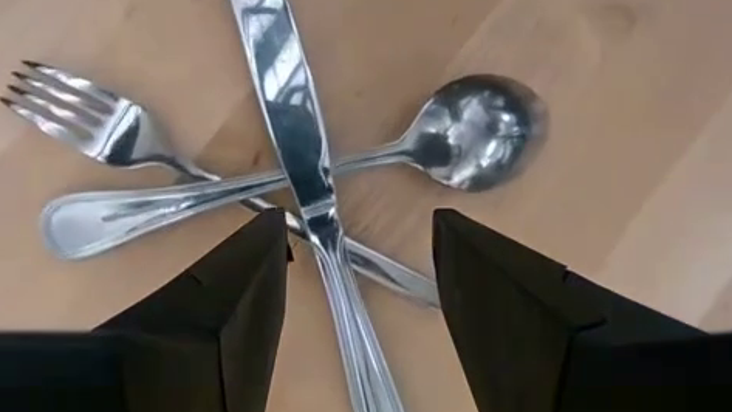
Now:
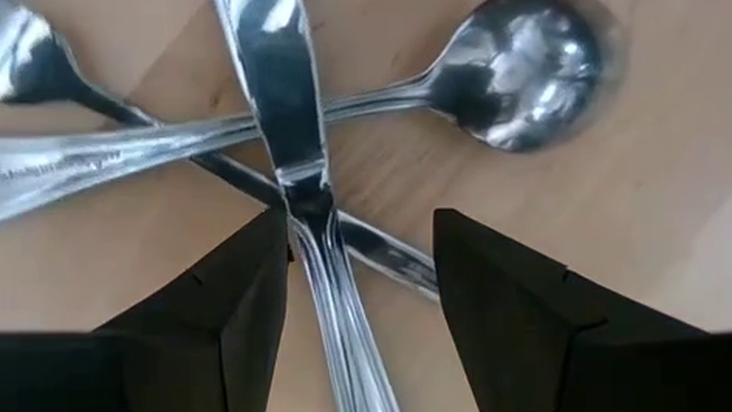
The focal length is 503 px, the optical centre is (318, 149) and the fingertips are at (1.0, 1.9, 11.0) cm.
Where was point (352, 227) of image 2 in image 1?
[355, 249]
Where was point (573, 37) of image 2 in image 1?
[507, 109]
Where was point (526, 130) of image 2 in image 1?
[477, 174]
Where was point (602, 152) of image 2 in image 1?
[534, 190]
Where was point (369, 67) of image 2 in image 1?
[361, 135]
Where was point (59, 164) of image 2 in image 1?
[149, 208]
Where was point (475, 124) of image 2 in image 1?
[440, 172]
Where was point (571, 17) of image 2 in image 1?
[505, 96]
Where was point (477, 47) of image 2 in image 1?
[438, 118]
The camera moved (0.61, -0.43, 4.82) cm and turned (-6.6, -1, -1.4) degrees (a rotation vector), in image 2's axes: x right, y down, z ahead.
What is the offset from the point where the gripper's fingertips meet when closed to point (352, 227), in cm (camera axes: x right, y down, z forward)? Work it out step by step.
Same point in image 1: (355, 249)
Lens distortion: small
Without the rotation = (355, 249) rotated by (6.6, 1, 1.4) degrees = (361, 191)
Disparity in y = 191 − 227 = -36 px
Pixels from centre = 191 − 149 = 42 px
Depth = (focal length × move down − pixels from centre × move ahead) / disparity = (503 × (-0.43) − 42 × 4.82) / (-36) = (-216.29 − 202.44) / (-36) = -418.73 / (-36) = 11.6 cm
Right of the camera = (x − centre x) × depth / focal length = (352 − 318) × 11.6 / 503 = 0.8 cm
Down from the camera = (y − centre y) × depth / focal length = (227 − 149) × 11.6 / 503 = 1.8 cm
From the fingertips = (right, down, depth) − fingertips = (0.8, 1.8, 11.6) − (1.0, 1.9, 11.0) = (-0.2, -0.1, 0.6) cm
Is that point where the fingertips would close? maybe
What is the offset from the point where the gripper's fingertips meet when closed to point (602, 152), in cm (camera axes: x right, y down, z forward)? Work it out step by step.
Same point in image 1: (534, 190)
Lens distortion: small
Without the rotation = (534, 190) rotated by (6.6, 1, 1.4) degrees = (543, 137)
Disparity in x = 543 − 602 = -59 px
Pixels from centre = 543 − 318 = 225 px
Depth = (focal length × move right − pixels from centre × move ahead) / disparity = (503 × 0.61 − 225 × 4.82) / (-59) = (306.83 − 1084.5) / (-59) = -777.67 / (-59) = 13.2 cm
Right of the camera = (x − centre x) × depth / focal length = (602 − 318) × 13.2 / 503 = 7.5 cm
Down from the camera = (y − centre y) × depth / focal length = (152 − 149) × 13.2 / 503 = 0.1 cm
From the fingertips = (right, down, depth) − fingertips = (7.5, 0.1, 13.2) − (1.0, 1.9, 11.0) = (6.5, -1.8, 2.2) cm
Is that point where the fingertips would close? no
